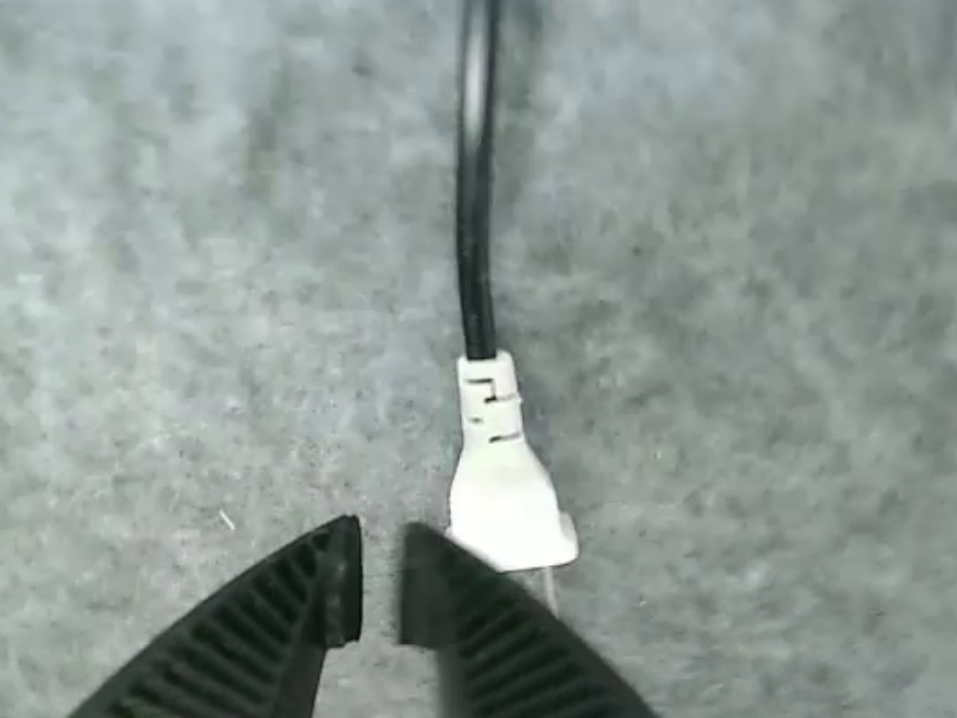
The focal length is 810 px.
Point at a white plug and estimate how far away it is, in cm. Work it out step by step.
Pixel: (507, 517)
Opposite edges: (459, 389), (525, 570)
Span in the image = sqrt((525 - 459)**2 + (570 - 389)**2) = 193 px
True span ~ 3.5 cm
Depth = focal length * true span / span in the image = 810 * 3.5 / 193 = 14.7 cm
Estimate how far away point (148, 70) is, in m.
0.12
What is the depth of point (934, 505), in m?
0.15
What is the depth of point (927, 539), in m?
0.16
